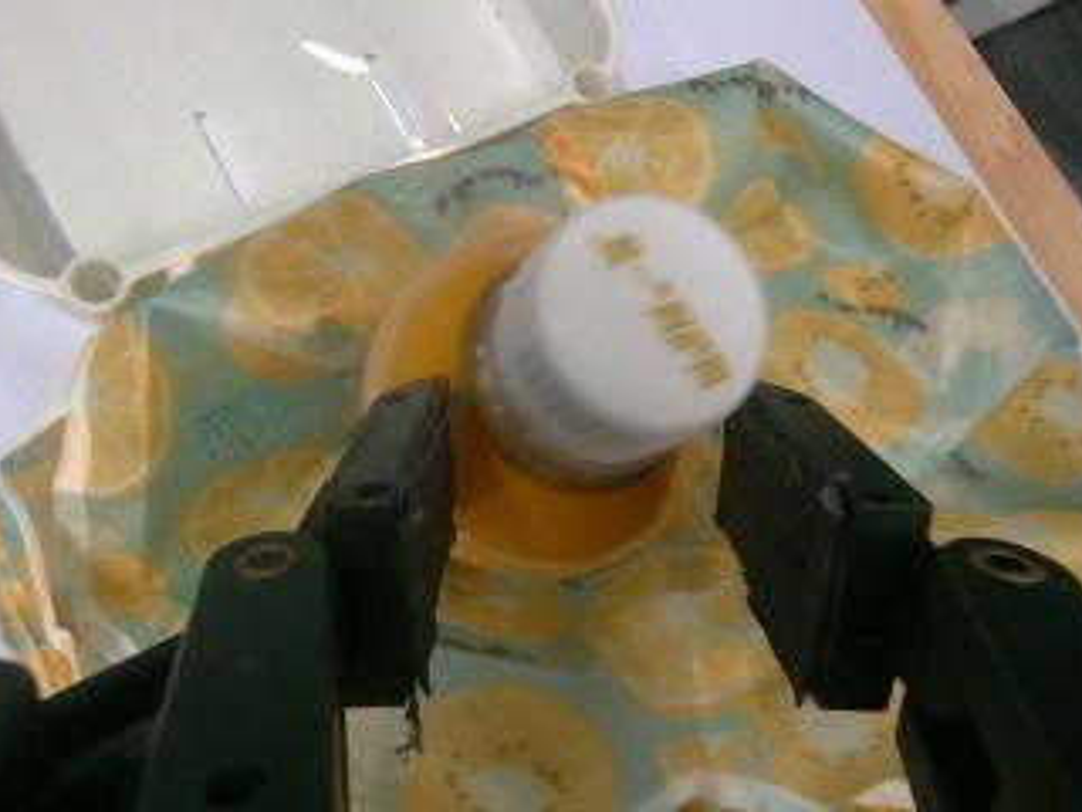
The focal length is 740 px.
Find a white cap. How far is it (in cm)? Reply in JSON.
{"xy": [620, 350], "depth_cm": 7.6}
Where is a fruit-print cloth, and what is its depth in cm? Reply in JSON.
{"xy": [610, 705], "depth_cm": 16.6}
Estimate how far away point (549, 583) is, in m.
0.18
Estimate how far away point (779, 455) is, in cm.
8.7
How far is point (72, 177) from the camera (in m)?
0.23
